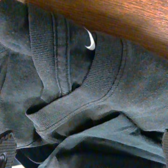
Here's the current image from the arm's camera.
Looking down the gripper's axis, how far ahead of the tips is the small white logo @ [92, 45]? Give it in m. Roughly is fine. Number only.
0.04

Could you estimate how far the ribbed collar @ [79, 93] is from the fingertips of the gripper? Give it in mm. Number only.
36

